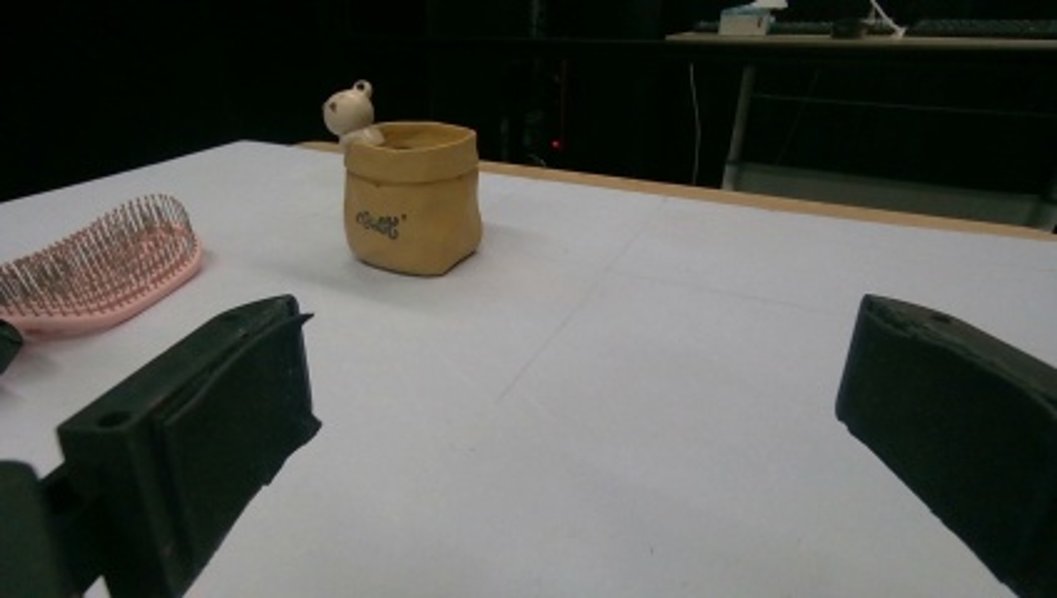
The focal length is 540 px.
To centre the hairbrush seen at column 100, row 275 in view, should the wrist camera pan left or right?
left

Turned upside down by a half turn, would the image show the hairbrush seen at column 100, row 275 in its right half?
yes

